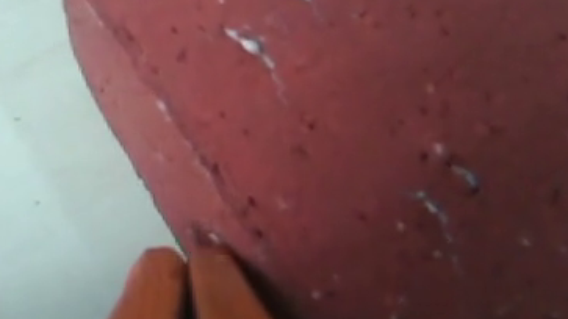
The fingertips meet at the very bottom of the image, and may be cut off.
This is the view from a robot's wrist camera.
Distance from the fingertips to the brick near (379, 60): 4.8 cm.
